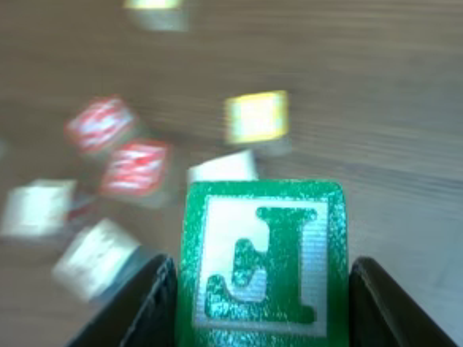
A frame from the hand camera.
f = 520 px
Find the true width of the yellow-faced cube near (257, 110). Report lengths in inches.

Just about 1.4 inches.

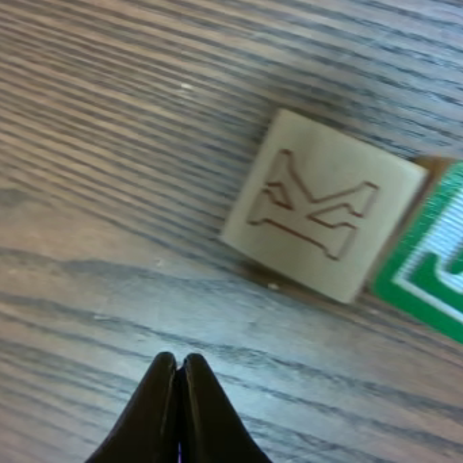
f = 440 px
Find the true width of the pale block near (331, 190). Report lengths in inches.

Just about 1.1 inches.

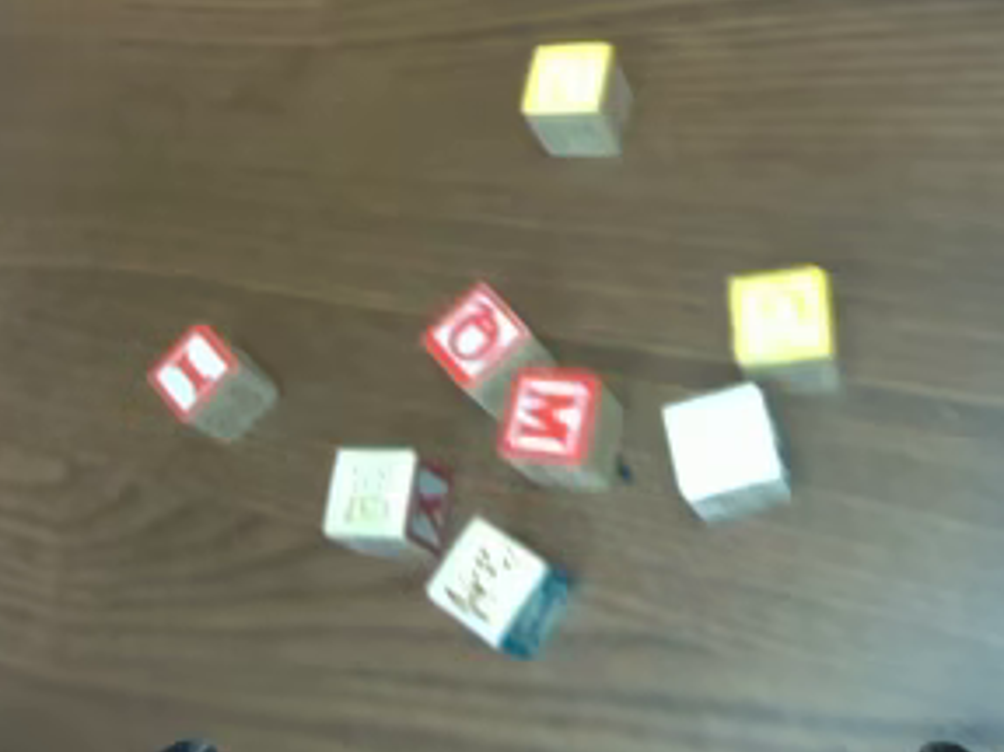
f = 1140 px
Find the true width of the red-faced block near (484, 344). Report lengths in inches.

Just about 1.2 inches.

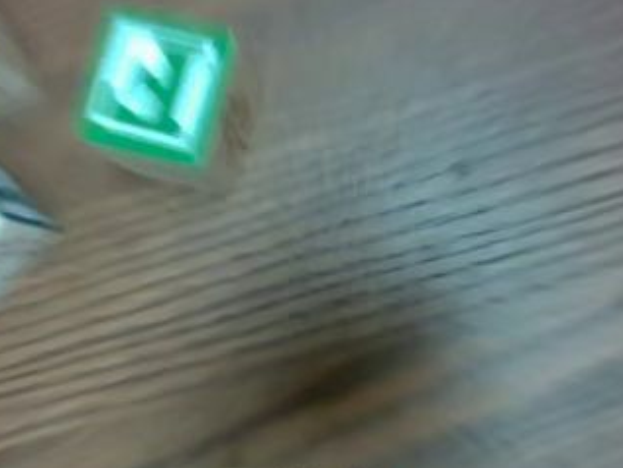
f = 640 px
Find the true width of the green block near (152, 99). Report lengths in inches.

Just about 1.1 inches.

